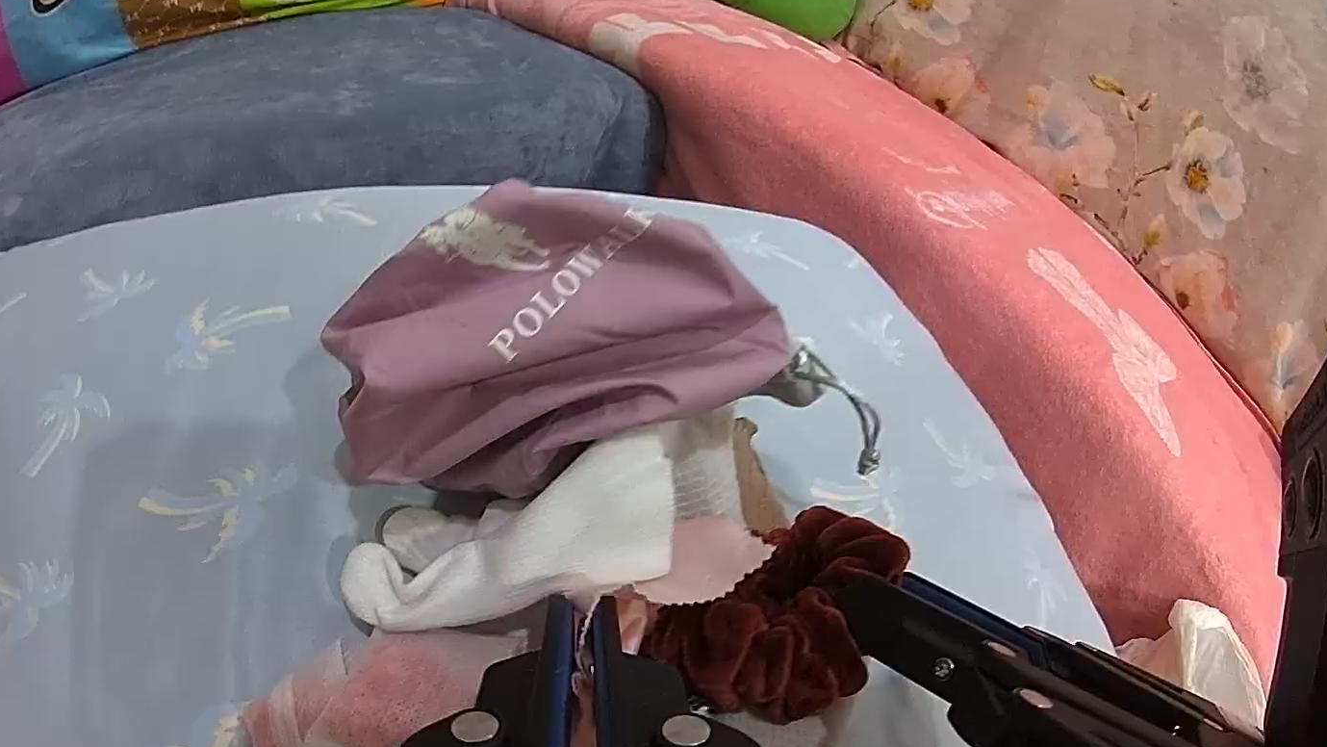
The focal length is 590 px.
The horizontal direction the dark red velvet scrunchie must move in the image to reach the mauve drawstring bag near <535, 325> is left.
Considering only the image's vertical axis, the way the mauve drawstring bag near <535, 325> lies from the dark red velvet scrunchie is up.
